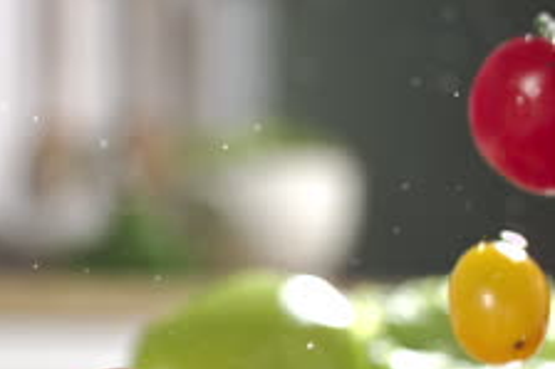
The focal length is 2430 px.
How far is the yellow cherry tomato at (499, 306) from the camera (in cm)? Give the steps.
Endpoints: (508, 233), (508, 363)
Actual size ≈ 3.0 cm
Size in the image = 363 − 233 = 130 px
Distance from the camera = focal length × actual size ÷ size in the image = 2430 × 3.0 ÷ 130 = 56.1 cm
